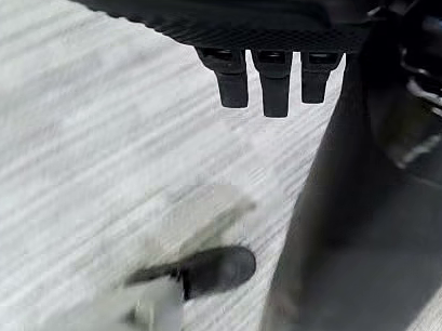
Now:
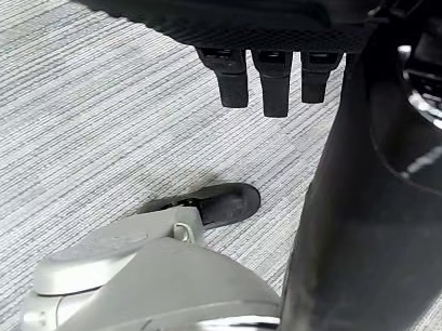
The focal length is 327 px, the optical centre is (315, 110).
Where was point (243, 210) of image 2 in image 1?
[236, 276]
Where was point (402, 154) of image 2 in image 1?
on the gripper
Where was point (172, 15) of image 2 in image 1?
on the gripper
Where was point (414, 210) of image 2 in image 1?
on the gripper
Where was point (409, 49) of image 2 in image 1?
moved
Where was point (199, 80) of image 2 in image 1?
[194, 136]
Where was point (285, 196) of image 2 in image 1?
hidden
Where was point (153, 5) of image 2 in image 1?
on the gripper
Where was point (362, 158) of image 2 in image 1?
on the gripper
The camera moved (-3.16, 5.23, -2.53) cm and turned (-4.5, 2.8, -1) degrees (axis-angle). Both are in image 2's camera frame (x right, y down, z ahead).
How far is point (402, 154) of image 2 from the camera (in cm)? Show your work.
Match in image 1: it moves with the camera, so can't triangulate
Estimated depth ≈ 6.1 cm
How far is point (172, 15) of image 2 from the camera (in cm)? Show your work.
Match in image 1: it moves with the camera, so can't triangulate
Estimated depth ≈ 6.5 cm
